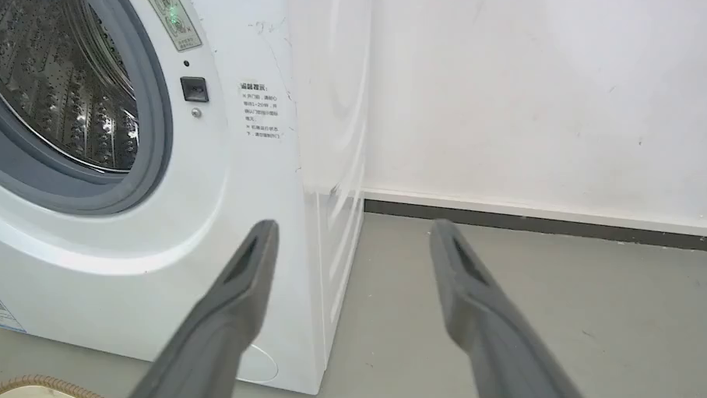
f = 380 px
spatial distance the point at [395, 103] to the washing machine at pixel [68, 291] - 67.3 cm
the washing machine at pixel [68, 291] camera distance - 53.4 cm
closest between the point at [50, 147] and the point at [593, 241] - The point at [50, 147]
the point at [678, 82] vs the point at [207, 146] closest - The point at [207, 146]
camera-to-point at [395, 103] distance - 83.2 cm
